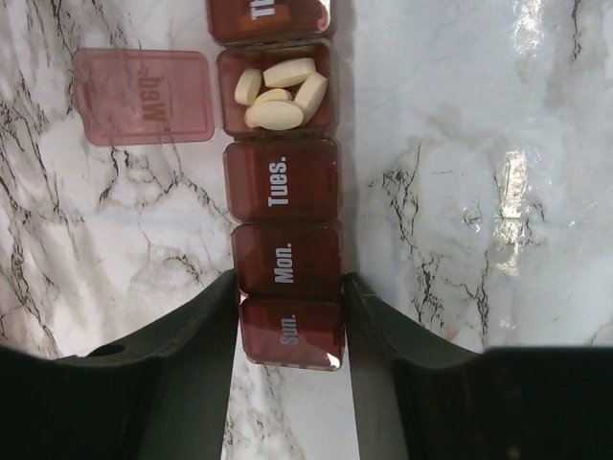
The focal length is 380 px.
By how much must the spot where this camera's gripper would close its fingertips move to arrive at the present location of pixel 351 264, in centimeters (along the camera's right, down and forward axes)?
(2.4, -0.7, 0.2)

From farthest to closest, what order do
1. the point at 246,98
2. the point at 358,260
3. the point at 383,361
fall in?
the point at 358,260, the point at 246,98, the point at 383,361

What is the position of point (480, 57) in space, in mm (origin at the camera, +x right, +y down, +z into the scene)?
(56, -58, 121)

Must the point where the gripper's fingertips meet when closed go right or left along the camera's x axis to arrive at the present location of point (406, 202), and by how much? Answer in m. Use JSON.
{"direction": "right", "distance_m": 0.043}

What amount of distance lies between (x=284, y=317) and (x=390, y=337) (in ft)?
0.198

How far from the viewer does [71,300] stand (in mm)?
193

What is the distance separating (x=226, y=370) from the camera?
0.121m

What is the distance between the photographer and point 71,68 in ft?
0.514

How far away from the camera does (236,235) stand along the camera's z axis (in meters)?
0.134

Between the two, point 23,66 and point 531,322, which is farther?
point 23,66

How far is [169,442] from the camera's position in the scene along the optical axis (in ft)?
0.245

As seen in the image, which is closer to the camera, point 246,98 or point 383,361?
point 383,361

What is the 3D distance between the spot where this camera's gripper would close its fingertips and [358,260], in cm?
2.8

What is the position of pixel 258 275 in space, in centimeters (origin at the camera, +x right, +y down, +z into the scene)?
(-1.8, 1.5, 13.6)

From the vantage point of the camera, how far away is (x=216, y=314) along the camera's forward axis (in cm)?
10.9

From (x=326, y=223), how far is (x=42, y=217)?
0.148 metres

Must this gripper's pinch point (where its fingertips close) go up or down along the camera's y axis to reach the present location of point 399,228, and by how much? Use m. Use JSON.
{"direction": "up", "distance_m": 0.021}

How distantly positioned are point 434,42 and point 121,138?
10.6 centimetres

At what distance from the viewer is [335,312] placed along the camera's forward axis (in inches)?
5.23

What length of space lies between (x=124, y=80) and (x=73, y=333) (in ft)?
0.492

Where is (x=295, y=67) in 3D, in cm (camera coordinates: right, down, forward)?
(-0.4, -5.4, 12.0)

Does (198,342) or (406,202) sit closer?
(198,342)

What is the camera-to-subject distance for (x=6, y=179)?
0.595 ft

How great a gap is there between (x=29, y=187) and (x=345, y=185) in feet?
0.503

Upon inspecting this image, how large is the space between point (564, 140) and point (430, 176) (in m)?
0.043

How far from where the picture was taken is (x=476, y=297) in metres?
0.143

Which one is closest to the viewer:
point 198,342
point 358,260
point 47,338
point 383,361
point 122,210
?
point 383,361
